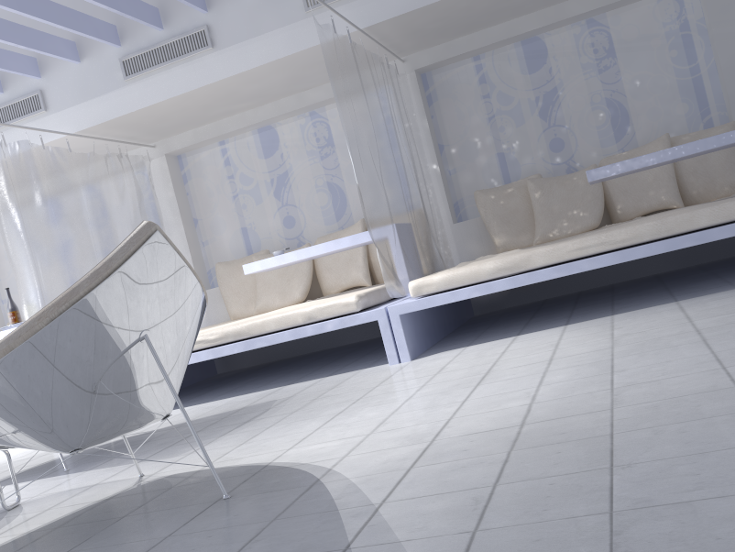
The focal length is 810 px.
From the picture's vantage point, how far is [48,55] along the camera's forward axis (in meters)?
5.48

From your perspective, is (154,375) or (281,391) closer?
(154,375)

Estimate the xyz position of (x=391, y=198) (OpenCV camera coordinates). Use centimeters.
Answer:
(14, -46, 489)

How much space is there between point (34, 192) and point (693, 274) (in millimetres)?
4158

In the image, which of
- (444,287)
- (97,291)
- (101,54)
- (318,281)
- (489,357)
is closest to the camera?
(97,291)

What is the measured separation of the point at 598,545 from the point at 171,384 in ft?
4.26

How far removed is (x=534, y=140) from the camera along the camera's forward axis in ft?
20.0

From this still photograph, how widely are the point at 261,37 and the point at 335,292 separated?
1.95 meters

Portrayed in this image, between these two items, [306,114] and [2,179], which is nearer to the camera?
[2,179]

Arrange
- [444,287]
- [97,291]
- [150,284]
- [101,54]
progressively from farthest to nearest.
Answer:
[101,54], [444,287], [150,284], [97,291]

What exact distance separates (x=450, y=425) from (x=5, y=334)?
457 cm

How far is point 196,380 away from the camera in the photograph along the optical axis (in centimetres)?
639

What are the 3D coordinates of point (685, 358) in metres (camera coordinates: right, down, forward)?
(0.96, 0.25, 2.46)

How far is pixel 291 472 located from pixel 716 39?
183 inches

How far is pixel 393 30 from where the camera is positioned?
5.39 metres

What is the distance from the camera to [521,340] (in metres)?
3.87

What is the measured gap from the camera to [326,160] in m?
6.56

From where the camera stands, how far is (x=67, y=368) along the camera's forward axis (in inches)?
80.1

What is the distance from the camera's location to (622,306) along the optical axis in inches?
167

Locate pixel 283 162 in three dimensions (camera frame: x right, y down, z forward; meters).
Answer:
(-0.69, -0.93, 6.67)

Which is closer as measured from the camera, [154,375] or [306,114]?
[154,375]

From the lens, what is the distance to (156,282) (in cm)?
216

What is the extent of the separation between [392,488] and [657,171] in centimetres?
432
